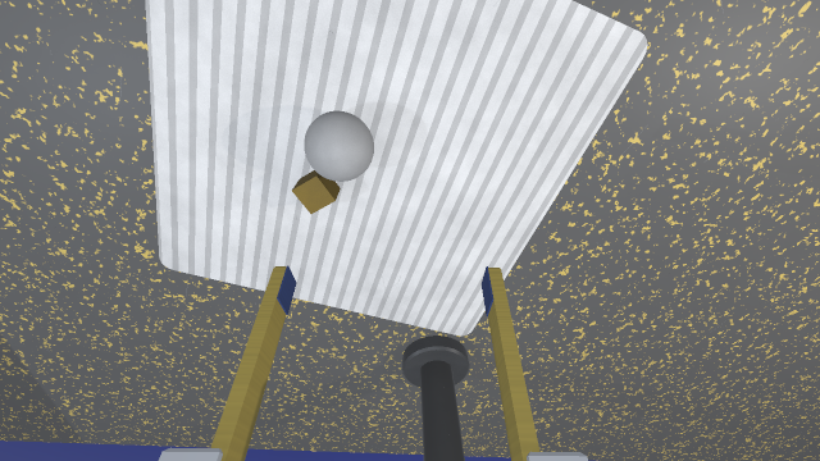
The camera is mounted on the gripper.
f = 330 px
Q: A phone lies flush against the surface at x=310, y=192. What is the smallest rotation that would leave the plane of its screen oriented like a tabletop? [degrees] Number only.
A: 0
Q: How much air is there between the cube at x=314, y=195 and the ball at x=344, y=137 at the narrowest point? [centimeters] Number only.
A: 0.6
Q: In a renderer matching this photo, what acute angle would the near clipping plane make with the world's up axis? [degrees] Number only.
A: 59
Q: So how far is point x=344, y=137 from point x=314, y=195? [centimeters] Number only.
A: 7.2
